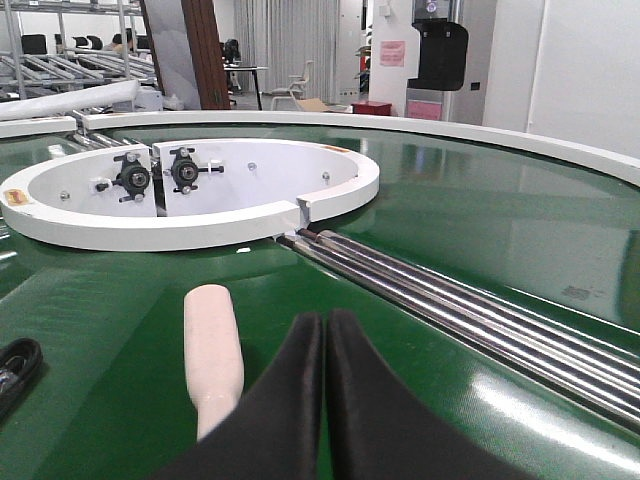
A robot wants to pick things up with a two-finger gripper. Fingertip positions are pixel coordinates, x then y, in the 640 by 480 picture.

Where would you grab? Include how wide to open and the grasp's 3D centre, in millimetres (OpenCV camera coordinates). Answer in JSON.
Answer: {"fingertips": [[170, 381], [256, 368]], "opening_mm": 60, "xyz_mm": [-75, 108, 355]}

